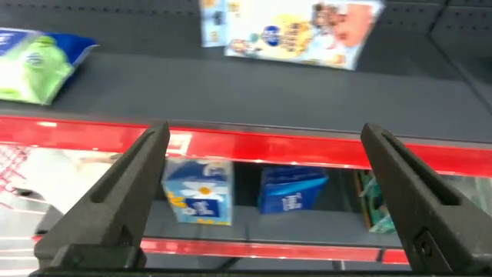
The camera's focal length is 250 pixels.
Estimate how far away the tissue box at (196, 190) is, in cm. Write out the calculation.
Real size ≈ 13.9 cm
Edge pixels: (165, 189), (231, 193)
Size in the image = √((231 - 165)² + (193 - 189)²) = 66 px
Distance = focal length × real size / size in the image = 250 × 13.9 / 66 = 52.7 cm
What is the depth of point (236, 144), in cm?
30.8
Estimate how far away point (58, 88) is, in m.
0.33
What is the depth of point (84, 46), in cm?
36.5
